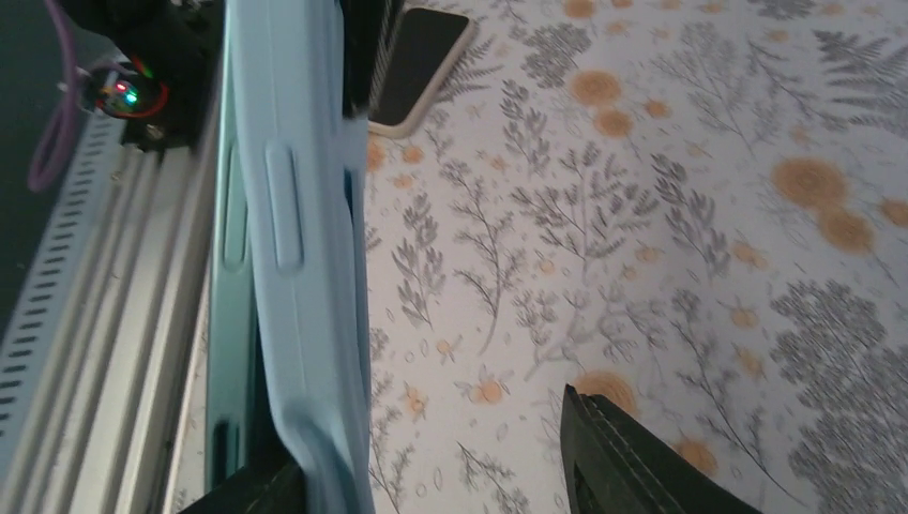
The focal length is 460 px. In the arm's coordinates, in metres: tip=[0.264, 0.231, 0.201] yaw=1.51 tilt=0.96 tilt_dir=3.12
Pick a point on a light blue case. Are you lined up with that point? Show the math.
Light blue case: at (301, 144)
Spot straight below the gripper: (489, 485)
Gap right in the image ≈ -0.018 m
Gap up in the image ≈ 0.027 m
Image right, in the arm's axes = (cos(yaw), sin(yaw)) = (cos(1.51), sin(1.51)) = (0.061, 0.998)
Image up, in the arm's axes = (-sin(yaw), cos(yaw)) = (-0.998, 0.061)
Move = gap right · image right + gap up · image up = -0.018 · (0.061, 0.998) + 0.027 · (-0.998, 0.061) = (-0.028, -0.016) m
Target = tip + move = (0.264, 0.231) + (-0.028, -0.016) = (0.236, 0.215) m
Length of the move = √((-0.028)² + (-0.016)²) = 0.032 m
Lined up (within 0.02 m)? 0.032 ≥ 0.02, so no
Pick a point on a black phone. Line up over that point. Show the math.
Black phone: at (436, 32)
Spot straight below the gripper: (489, 485)
Gap right in the image ≈ -0.037 m
Gap up in the image ≈ 0.377 m
Image right, in the arm's axes = (cos(yaw), sin(yaw)) = (cos(1.51), sin(1.51)) = (0.061, 0.998)
Image up, in the arm's axes = (-sin(yaw), cos(yaw)) = (-0.998, 0.061)
Move = gap right · image right + gap up · image up = -0.037 · (0.061, 0.998) + 0.377 · (-0.998, 0.061) = (-0.379, -0.014) m
Target = tip + move = (0.264, 0.231) + (-0.379, -0.014) = (-0.115, 0.217) m
Length of the move = √((-0.379)² + (-0.014)²) = 0.379 m
Already lined up (within 0.02 m)? 0.379 ≥ 0.02, so no
